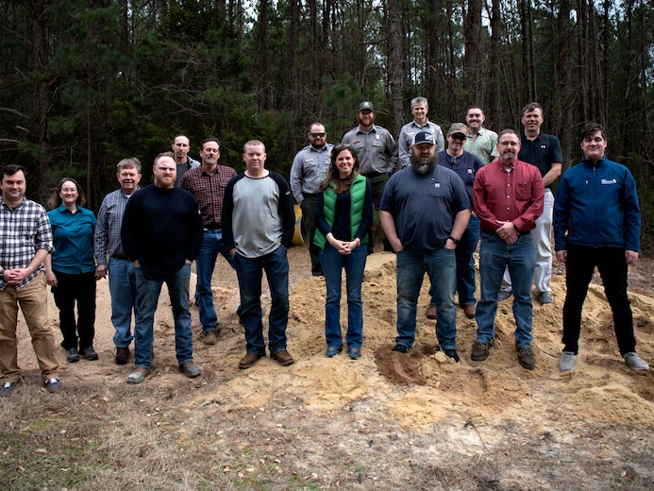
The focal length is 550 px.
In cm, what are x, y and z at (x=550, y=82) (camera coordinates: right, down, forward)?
(1038, -756, 2574)

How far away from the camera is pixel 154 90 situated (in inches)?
585

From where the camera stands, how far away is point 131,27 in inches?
957

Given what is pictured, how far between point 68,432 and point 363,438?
215cm

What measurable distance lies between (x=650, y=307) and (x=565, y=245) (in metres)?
2.72

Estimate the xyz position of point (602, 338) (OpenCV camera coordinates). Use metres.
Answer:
(2.82, 0.95, 5.68)

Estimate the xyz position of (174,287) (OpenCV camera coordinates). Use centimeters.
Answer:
(-140, 39, 500)

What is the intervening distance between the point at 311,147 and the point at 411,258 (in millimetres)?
2215

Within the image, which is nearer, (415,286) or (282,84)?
(415,286)

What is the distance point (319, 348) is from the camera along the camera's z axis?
18.1ft

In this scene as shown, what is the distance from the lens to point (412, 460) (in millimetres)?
3550

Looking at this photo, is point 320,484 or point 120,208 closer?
point 320,484

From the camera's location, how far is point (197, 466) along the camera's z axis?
3.46 m

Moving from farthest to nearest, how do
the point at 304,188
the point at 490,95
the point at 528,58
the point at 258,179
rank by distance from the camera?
the point at 490,95, the point at 528,58, the point at 304,188, the point at 258,179

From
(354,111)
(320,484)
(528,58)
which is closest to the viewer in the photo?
(320,484)

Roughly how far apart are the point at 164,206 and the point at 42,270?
124 cm

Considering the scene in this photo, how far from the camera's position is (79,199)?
5532mm

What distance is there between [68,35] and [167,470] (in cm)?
1541

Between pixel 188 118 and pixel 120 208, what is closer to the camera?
pixel 120 208

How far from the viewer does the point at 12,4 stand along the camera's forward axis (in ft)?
66.2

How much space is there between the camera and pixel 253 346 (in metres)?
5.21

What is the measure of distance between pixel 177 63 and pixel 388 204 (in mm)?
11570

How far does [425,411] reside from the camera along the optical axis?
420 centimetres
